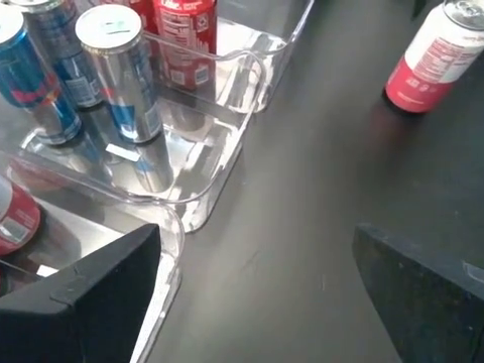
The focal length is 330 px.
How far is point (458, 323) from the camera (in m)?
0.07
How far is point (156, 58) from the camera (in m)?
0.38
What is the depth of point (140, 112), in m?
0.33
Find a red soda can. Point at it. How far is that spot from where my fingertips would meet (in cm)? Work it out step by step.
Where the fingertips would meet: pixel (259, 242), depth: about 11.0 cm
Red soda can: pixel (456, 33), depth: about 31.4 cm
Ahead = object depth - fingertip depth = 31.4 - 11.0 = 20.4 cm
Right of the fingertips: about 21.0 cm
Down from the fingertips: about -16.7 cm
Distance = sqrt(ahead^2 + right^2 + down^2) = sqrt(20.4^2 + 21.0^2 + (-16.7)^2) = 33.7 cm
